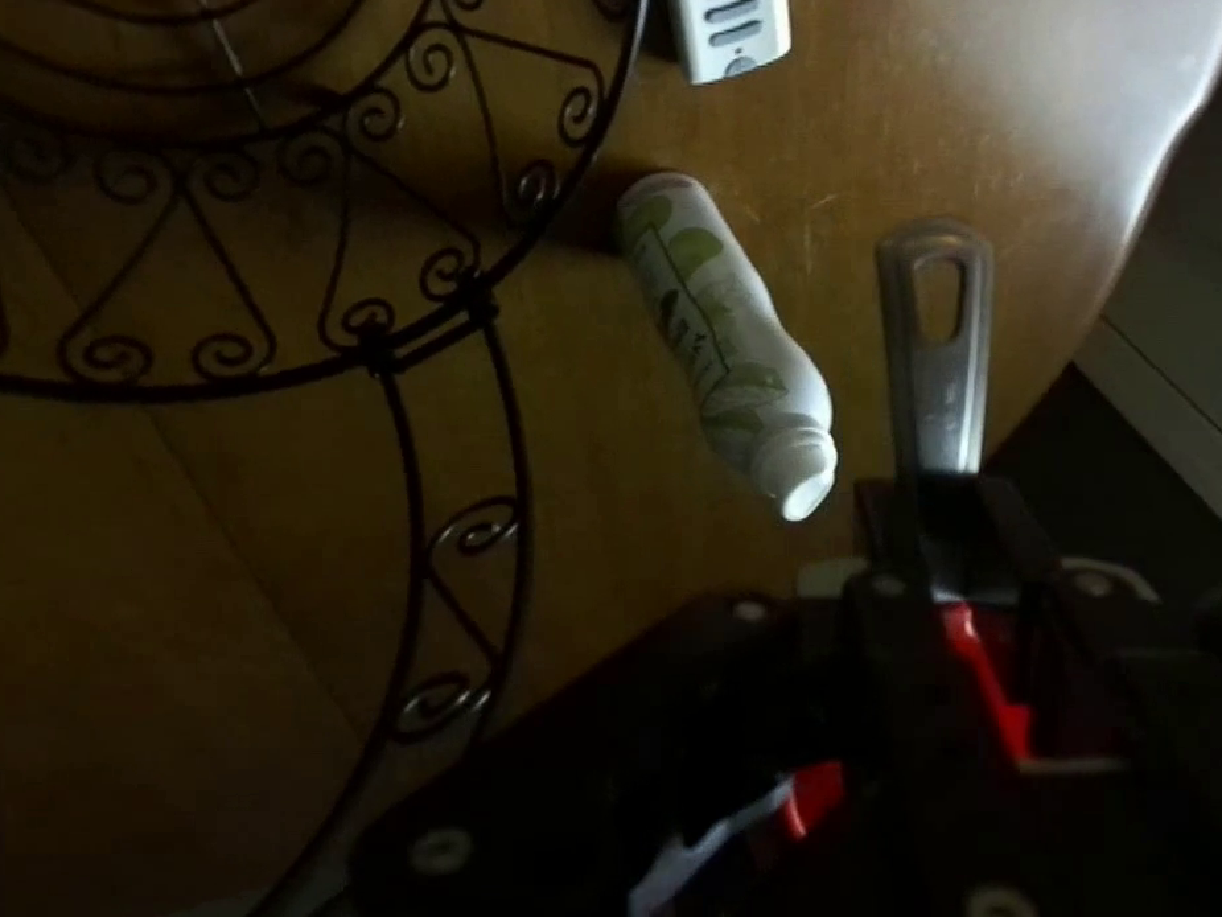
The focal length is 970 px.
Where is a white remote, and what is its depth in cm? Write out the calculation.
Position in the image: (729, 9)
Opposite edges: (674, 25), (789, 14)
Apparent size = √((789 − 674)² + (25 − 14)²) = 116 px
True size ≈ 5.1 cm
Depth = focal length × true size / apparent size = 970 × 5.1 / 116 = 42.6 cm
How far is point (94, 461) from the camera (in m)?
0.481
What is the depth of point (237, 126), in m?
0.387
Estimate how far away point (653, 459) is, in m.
0.619
